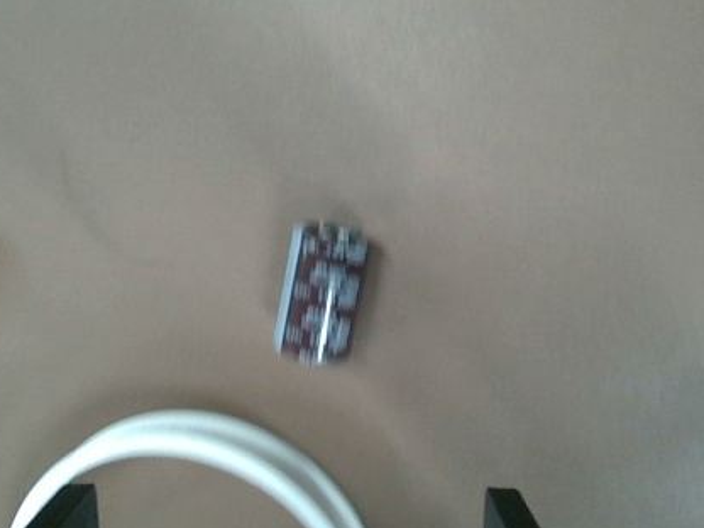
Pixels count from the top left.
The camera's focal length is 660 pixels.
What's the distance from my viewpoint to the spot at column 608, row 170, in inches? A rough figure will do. 9
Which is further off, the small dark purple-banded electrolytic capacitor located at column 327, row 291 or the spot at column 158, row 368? spot at column 158, row 368
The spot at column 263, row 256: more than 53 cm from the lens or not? No
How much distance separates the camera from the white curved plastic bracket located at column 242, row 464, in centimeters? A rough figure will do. 25
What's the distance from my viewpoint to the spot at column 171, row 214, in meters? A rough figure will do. 0.26
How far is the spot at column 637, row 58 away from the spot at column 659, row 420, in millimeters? 132
